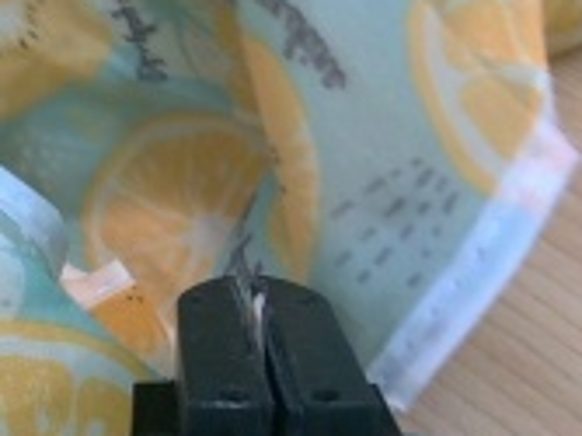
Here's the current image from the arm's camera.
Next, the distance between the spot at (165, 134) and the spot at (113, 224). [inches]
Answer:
0.8 in
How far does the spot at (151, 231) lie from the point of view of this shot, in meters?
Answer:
0.146 m
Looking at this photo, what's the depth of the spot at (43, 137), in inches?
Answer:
5.8 in
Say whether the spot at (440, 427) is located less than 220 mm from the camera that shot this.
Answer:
yes
